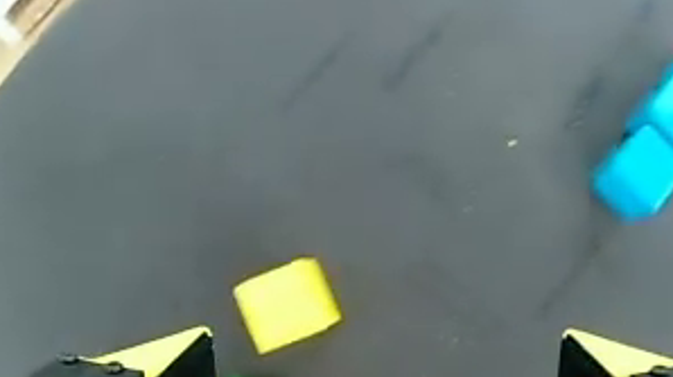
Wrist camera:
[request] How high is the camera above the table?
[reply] 9 in
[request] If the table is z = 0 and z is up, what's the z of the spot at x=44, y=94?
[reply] 0 in
